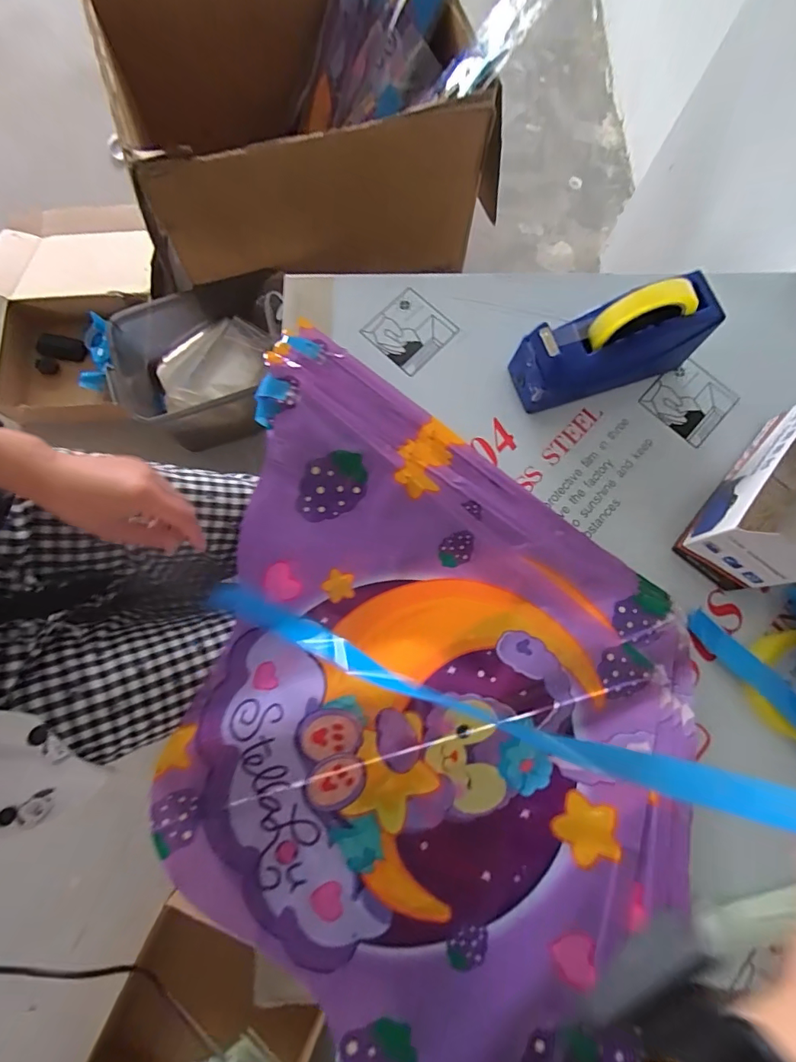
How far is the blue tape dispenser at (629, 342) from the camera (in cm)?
50.8
